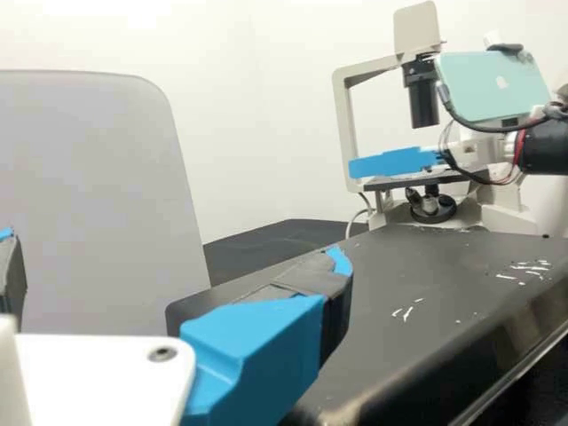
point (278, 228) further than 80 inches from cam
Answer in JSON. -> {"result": false}
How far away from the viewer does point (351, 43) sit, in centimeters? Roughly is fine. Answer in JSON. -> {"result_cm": 96}
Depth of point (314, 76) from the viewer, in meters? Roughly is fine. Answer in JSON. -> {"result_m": 1.06}
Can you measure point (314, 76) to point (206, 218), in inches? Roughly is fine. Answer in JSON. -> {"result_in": 19}
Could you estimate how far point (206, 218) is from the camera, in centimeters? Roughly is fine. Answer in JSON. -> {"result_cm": 109}
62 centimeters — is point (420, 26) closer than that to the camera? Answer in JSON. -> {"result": true}
